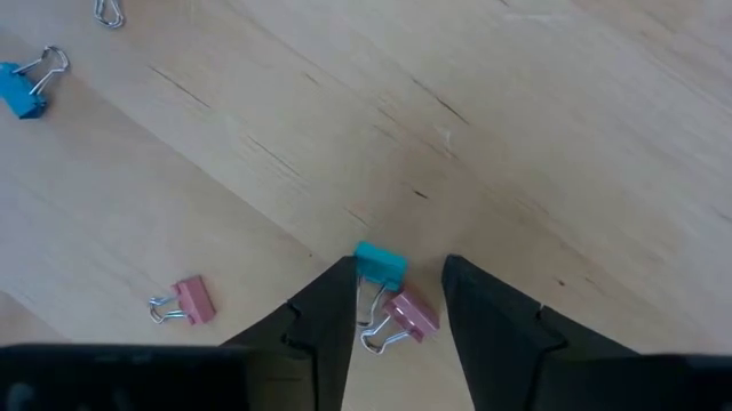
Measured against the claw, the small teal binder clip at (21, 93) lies left.
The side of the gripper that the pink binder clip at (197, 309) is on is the left.
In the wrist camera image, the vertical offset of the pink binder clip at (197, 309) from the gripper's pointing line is 0.3 in down.
